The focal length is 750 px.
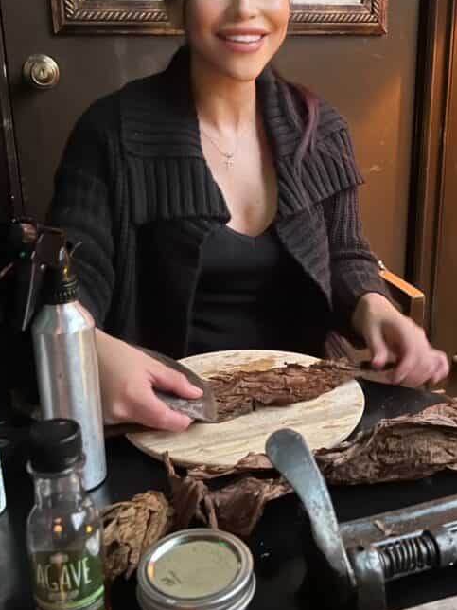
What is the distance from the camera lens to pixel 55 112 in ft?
5.54

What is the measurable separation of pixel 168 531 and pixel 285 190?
77cm

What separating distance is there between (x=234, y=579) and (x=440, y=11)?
5.64ft

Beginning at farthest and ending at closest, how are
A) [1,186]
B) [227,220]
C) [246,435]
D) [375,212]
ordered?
1. [375,212]
2. [1,186]
3. [227,220]
4. [246,435]

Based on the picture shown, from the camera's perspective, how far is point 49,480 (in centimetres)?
56

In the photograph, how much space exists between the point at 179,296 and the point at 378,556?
767mm

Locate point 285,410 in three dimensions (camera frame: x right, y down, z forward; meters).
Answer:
(0.07, 0.13, 0.93)

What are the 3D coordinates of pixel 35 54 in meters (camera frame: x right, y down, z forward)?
(-0.42, -0.54, 1.64)

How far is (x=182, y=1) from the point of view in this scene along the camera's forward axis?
1352mm

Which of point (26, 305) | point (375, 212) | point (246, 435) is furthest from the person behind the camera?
point (375, 212)

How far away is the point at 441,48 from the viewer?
1.90m

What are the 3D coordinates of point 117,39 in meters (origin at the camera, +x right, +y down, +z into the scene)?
(-0.25, -0.60, 1.68)

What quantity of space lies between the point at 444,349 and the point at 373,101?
0.78 meters

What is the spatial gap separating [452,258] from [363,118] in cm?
50

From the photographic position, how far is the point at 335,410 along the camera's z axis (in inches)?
36.4

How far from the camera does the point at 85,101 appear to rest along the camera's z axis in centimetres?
171

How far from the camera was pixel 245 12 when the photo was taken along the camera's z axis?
1.29 m

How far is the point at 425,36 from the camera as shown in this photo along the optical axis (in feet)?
6.22

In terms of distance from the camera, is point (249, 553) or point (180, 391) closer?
point (249, 553)

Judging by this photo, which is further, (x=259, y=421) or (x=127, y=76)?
(x=127, y=76)

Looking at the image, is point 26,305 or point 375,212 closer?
point 26,305

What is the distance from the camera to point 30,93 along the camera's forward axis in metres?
1.66

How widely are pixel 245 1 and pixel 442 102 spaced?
855 millimetres
